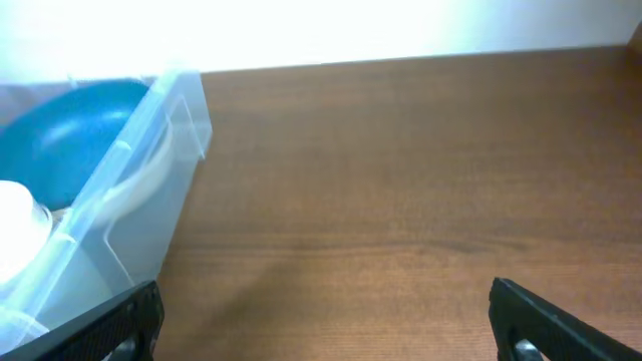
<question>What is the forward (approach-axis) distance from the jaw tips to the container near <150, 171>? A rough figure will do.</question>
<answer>That'd be 0.19 m.</answer>
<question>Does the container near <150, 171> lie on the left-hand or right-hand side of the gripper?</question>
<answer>That's left.</answer>
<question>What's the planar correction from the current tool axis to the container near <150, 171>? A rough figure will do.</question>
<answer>The gripper should go 0.15 m left and 0.04 m down.</answer>
